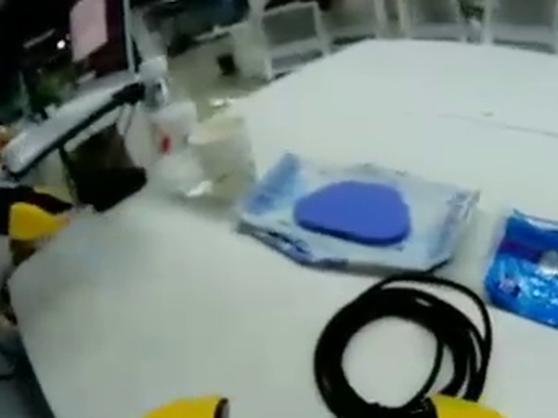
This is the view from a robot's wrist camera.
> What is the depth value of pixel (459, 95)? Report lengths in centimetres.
50.2 cm or so.
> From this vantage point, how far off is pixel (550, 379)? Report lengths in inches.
Around 5.4 in.
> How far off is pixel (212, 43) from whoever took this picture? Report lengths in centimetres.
Pixel (212, 43) sits about 401.5 cm away.
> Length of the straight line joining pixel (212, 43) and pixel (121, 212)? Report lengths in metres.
4.197 m or so.
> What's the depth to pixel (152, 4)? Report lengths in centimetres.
I'd say 368.4 cm.
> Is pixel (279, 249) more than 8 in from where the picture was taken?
Yes.
